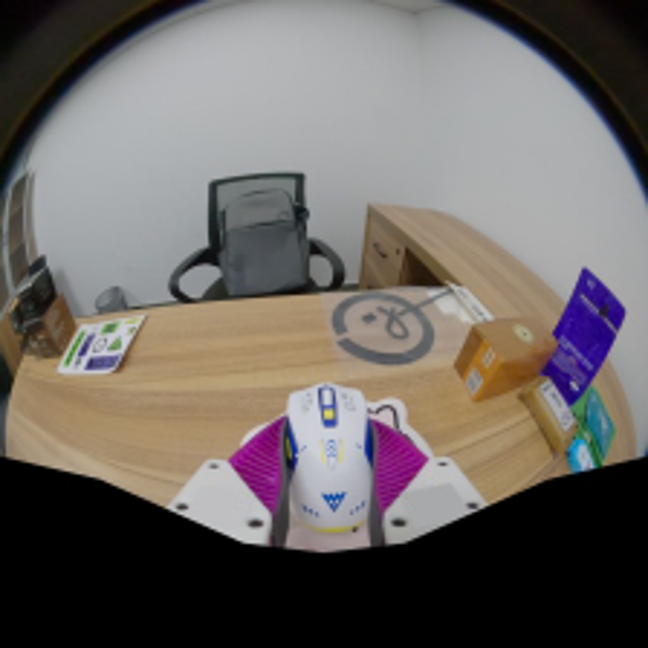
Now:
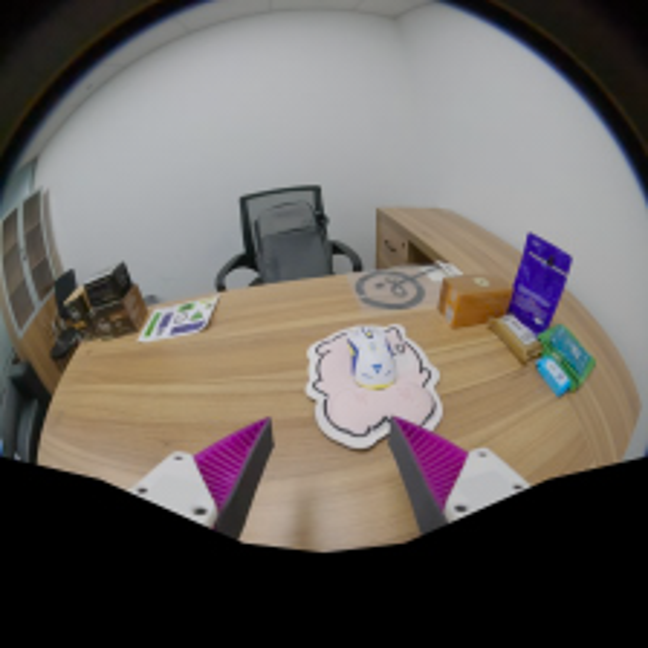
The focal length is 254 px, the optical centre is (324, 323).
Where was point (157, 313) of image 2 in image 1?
[82, 332]
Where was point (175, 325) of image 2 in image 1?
[92, 355]
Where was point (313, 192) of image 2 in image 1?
[296, 180]
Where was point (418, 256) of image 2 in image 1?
[416, 267]
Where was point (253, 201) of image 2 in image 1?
[224, 186]
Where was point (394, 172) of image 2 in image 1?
[392, 166]
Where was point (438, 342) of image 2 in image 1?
[453, 432]
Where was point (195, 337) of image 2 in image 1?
[106, 380]
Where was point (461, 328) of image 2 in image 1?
[486, 401]
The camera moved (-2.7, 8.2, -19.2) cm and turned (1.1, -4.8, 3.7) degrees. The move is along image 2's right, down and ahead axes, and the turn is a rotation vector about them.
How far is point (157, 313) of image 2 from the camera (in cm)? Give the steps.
In image 1: (82, 332)
Lens distortion: too large to triangulate
Estimated depth ≈ 56.0 cm
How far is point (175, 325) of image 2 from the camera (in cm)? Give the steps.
In image 1: (92, 355)
Lens distortion: too large to triangulate
Estimated depth ≈ 51.1 cm
